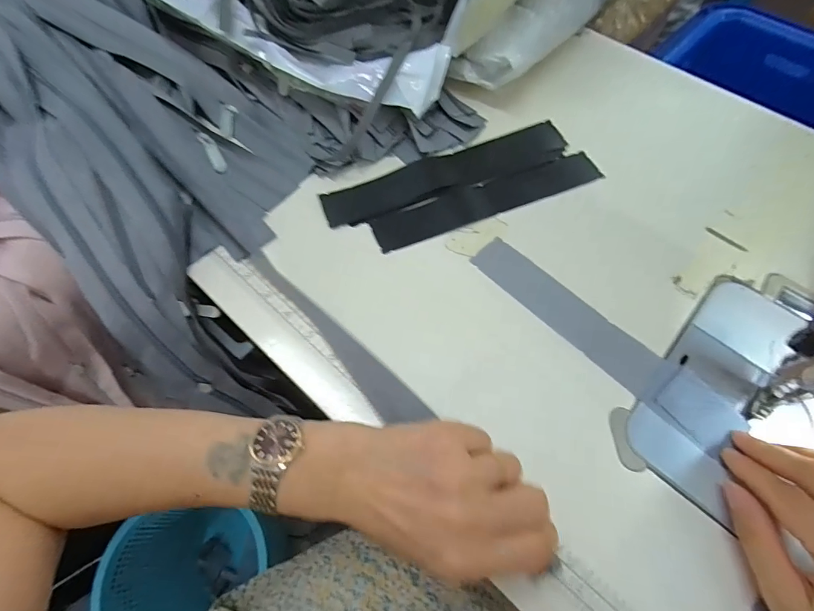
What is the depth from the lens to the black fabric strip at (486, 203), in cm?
36.7
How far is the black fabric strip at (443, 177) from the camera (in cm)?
37.7
